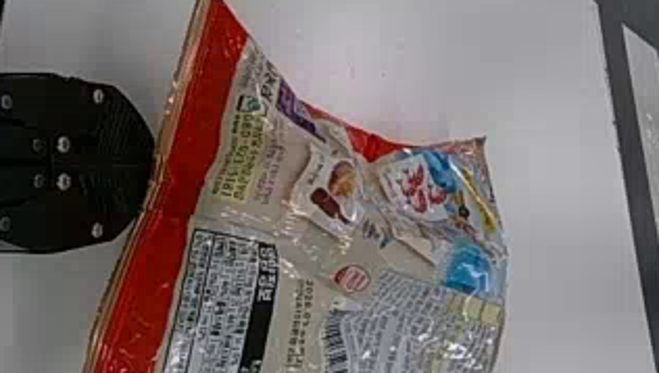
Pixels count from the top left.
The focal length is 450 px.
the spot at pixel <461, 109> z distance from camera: 37 cm
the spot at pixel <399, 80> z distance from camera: 32 cm
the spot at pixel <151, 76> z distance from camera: 21 cm
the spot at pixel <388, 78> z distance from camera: 32 cm
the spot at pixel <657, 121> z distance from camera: 301 cm
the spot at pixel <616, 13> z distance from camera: 291 cm
